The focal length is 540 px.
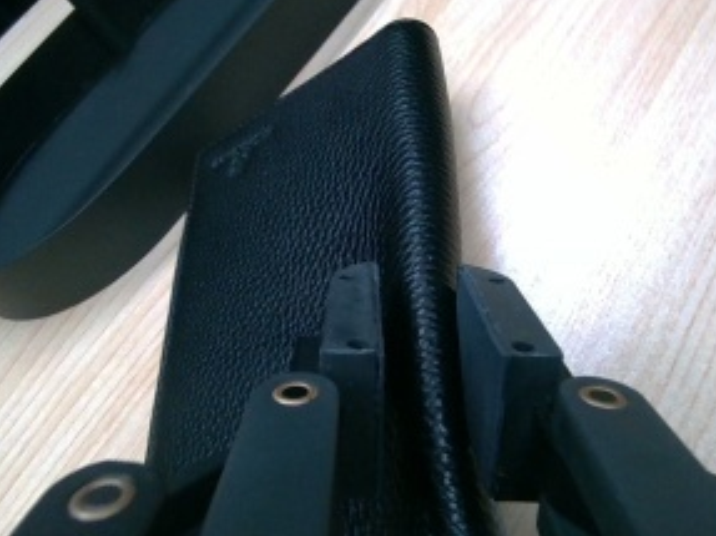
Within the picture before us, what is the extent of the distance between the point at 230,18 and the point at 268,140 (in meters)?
0.139

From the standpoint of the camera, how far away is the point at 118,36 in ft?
1.000

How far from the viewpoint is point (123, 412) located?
172 mm

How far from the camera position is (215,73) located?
0.202 metres

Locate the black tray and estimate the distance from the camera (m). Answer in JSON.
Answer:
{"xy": [23, 215], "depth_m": 0.270}

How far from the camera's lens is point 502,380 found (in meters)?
0.074

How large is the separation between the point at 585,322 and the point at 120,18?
12.06 inches

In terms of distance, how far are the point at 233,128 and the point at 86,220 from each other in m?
0.065

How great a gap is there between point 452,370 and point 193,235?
11.3cm

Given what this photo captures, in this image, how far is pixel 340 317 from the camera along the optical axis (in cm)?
8.5

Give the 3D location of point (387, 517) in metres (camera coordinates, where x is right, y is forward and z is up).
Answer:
(0.005, 0.085, -0.040)

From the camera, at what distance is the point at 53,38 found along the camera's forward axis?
291 millimetres

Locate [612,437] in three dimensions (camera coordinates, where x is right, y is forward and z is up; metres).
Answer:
(0.029, 0.060, -0.019)

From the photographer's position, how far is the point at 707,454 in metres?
0.102

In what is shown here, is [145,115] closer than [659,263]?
No

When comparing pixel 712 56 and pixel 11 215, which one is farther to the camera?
pixel 11 215

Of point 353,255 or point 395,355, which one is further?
point 353,255

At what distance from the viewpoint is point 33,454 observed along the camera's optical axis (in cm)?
17.9
